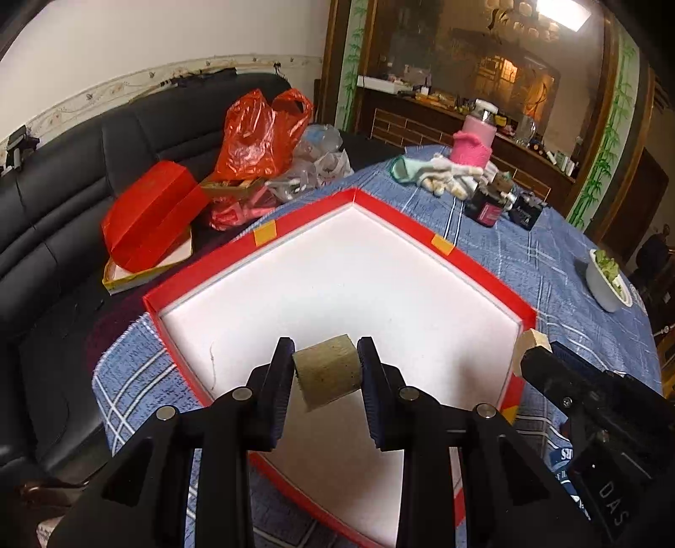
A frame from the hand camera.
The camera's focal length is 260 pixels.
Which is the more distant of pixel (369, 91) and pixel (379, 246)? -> pixel (369, 91)
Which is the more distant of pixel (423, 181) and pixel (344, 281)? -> pixel (423, 181)
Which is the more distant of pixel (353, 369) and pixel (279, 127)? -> pixel (279, 127)
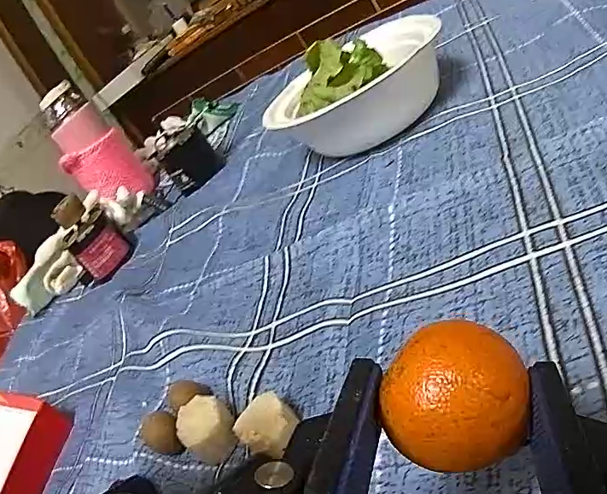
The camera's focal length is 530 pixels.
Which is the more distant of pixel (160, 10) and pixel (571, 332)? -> pixel (160, 10)
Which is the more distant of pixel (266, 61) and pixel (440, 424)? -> pixel (266, 61)
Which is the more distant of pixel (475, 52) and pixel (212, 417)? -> pixel (475, 52)
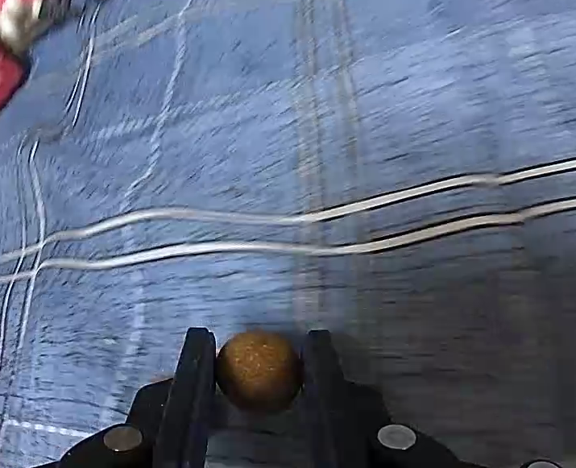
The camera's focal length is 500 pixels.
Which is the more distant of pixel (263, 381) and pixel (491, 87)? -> pixel (491, 87)
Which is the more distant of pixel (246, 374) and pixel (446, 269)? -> pixel (446, 269)
